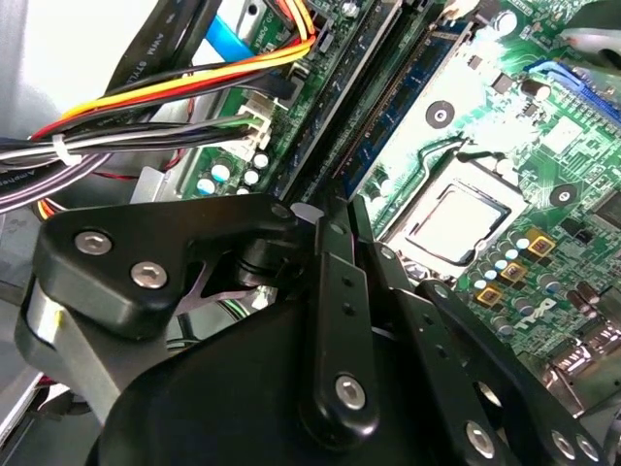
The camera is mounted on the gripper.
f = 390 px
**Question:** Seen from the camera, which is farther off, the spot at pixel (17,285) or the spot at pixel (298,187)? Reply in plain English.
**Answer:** The spot at pixel (298,187) is further.

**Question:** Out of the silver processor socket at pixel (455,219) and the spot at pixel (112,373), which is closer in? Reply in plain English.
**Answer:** the spot at pixel (112,373)

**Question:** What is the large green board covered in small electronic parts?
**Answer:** A computer motherboard

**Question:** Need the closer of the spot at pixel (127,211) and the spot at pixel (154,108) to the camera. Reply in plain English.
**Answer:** Going with the spot at pixel (127,211).

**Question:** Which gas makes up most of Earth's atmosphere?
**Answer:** Nitrogen

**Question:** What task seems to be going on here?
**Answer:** A gripper seems to be working on the inside of a desktop computer.

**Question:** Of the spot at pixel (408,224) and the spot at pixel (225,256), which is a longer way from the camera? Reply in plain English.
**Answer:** The spot at pixel (408,224), by depth.

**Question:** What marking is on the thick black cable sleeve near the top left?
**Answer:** Pale printed lettering

